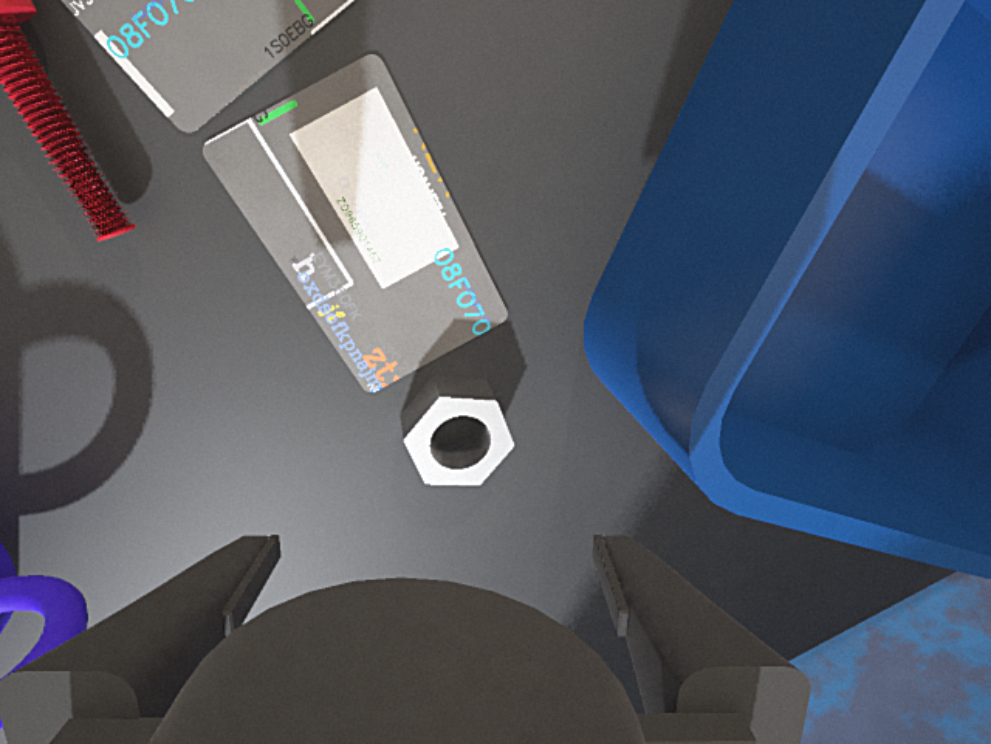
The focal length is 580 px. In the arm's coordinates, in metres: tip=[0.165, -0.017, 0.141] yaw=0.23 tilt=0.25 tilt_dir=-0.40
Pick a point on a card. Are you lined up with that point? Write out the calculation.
Card: at (360, 222)
Where the gripper would land: (419, 452)
Error right in the image: about -0.013 m
Error up in the image: about 0.071 m
Image right, in the arm's axes = (cos(yaw), sin(yaw)) = (cos(0.23), sin(0.23)) = (0.974, 0.228)
Image up, in the arm's axes = (-sin(yaw), cos(yaw)) = (-0.228, 0.974)
Move = error right * image right + error up * image up = -0.013 * (0.974, 0.228) + 0.071 * (-0.228, 0.974) = (-0.029, 0.066) m
Goal = tip + move = (0.165, -0.017) + (-0.029, 0.066) = (0.136, 0.049) m
Length of the move = sqrt((-0.029)^2 + 0.066^2) = 0.072 m
Lined up (within 0.02 m)? 0.072 >= 0.02, so no
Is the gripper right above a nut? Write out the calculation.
Nut: at (465, 453)
Where the gripper would land: (419, 452)
Error right in the image: about 0.017 m
Error up in the image: about -0.008 m
Image right, in the arm's axes = (cos(yaw), sin(yaw)) = (cos(0.23), sin(0.23)) = (0.974, 0.228)
Image up, in the arm's axes = (-sin(yaw), cos(yaw)) = (-0.228, 0.974)
Move = error right * image right + error up * image up = 0.017 * (0.974, 0.228) + (-0.008) * (-0.228, 0.974) = (0.018, -0.004) m
Goal = tip + move = (0.165, -0.017) + (0.018, -0.004) = (0.183, -0.021) m
Length of the move = sqrt(0.018^2 + (-0.004)^2) = 0.018 m
Lined up (within 0.02 m)? 0.018 < 0.02, so yes
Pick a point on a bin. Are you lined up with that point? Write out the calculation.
Bin: at (870, 306)
Where the gripper would land: (419, 452)
Error right in the image: about 0.175 m
Error up in the image: about 0.036 m
Image right, in the arm's axes = (cos(yaw), sin(yaw)) = (cos(0.23), sin(0.23)) = (0.974, 0.228)
Image up, in the arm's axes = (-sin(yaw), cos(yaw)) = (-0.228, 0.974)
Move = error right * image right + error up * image up = 0.175 * (0.974, 0.228) + 0.036 * (-0.228, 0.974) = (0.162, 0.075) m
Goal = tip + move = (0.165, -0.017) + (0.162, 0.075) = (0.327, 0.058) m
Length of the move = sqrt(0.162^2 + 0.075^2) = 0.179 m
Lined up (within 0.02 m)? 0.179 >= 0.02, so no
